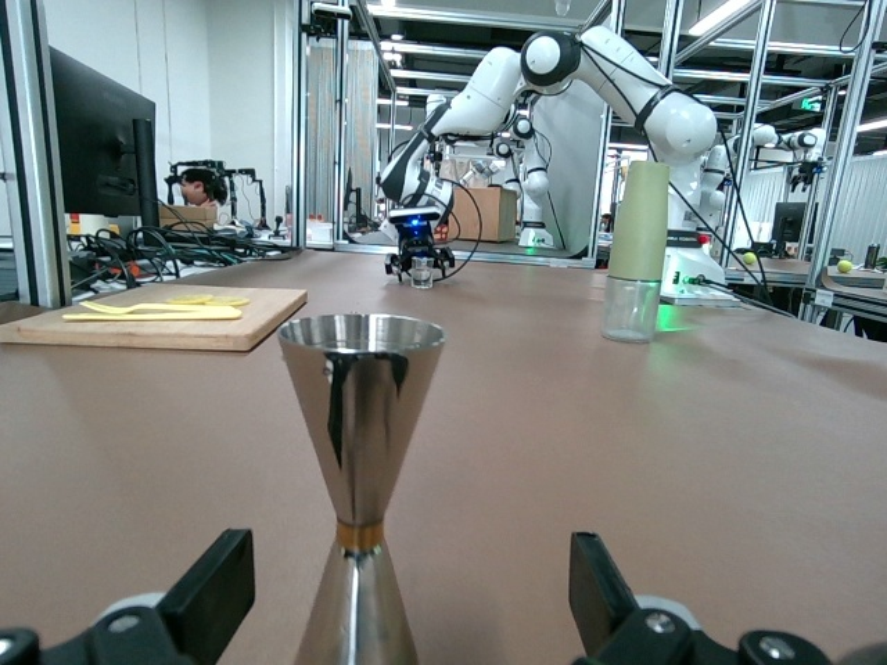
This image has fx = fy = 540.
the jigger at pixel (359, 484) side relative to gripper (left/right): left
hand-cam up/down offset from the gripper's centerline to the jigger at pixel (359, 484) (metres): up 0.024
